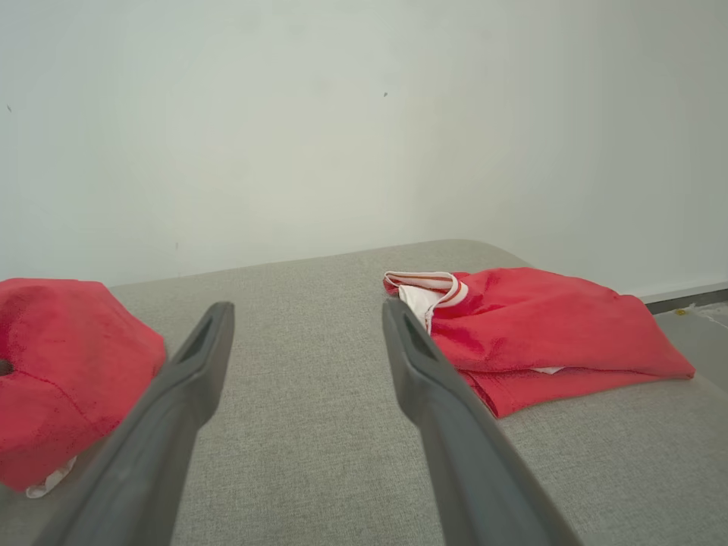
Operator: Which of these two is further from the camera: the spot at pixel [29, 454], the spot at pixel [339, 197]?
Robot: The spot at pixel [339, 197].
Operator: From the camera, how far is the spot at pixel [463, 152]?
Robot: 684 mm.
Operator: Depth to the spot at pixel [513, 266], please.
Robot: 508 mm.
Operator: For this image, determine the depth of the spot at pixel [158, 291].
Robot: 431 mm.
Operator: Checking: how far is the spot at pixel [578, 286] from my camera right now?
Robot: 356 mm.
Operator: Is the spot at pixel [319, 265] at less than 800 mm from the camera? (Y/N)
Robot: Y.
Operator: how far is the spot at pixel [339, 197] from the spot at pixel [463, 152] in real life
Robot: 230 mm.
